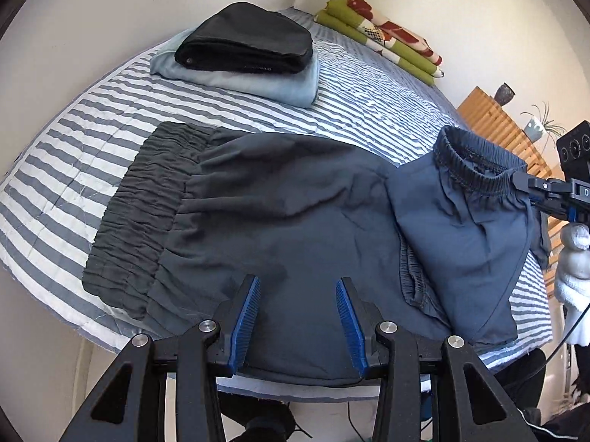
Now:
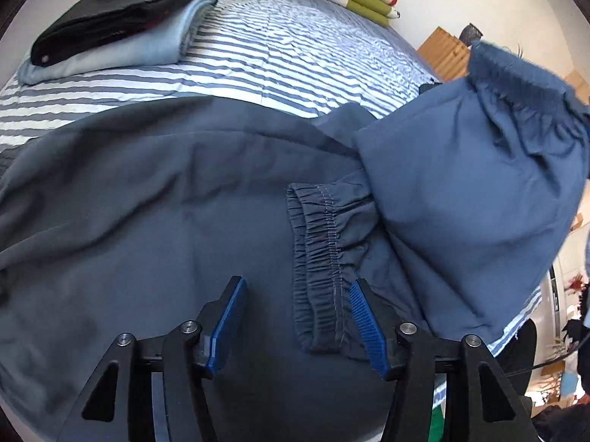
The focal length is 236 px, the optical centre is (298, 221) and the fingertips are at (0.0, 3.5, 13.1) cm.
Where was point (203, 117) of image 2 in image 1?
[356, 158]
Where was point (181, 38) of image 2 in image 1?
[315, 91]
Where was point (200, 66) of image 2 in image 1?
[323, 116]
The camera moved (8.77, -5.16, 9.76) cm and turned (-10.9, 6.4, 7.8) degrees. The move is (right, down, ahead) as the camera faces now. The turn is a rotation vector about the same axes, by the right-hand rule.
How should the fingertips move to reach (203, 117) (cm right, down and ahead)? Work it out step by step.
Same point in image 1: (356, 158)
Lens distortion: too large to triangulate
Depth ≈ 14.4 cm
Right of the camera ≈ -6.6 cm
Down from the camera ≈ -7.3 cm
Offset = (right, down, depth) - fingertips = (-6.6, -7.3, 14.4) - (0.0, 3.5, 13.1) = (-6.6, -10.8, 1.3) cm
Between the fingers? no
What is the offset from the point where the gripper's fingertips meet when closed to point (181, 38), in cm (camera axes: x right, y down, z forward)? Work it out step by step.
Same point in image 1: (315, 91)
Lens distortion: too large to triangulate
Depth ≈ 17.0 cm
Right of the camera ≈ -12.4 cm
Down from the camera ≈ -19.5 cm
Offset = (right, down, depth) - fingertips = (-12.4, -19.5, 17.0) - (0.0, 3.5, 13.1) = (-12.4, -23.0, 3.9) cm
Between the fingers? no
